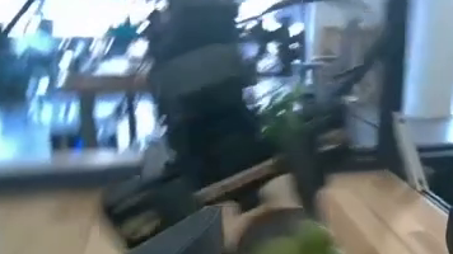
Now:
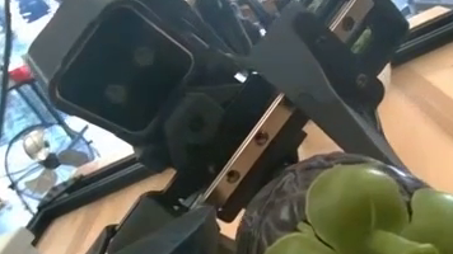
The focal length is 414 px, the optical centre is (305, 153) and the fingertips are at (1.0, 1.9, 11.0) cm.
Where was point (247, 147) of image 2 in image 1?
[244, 176]
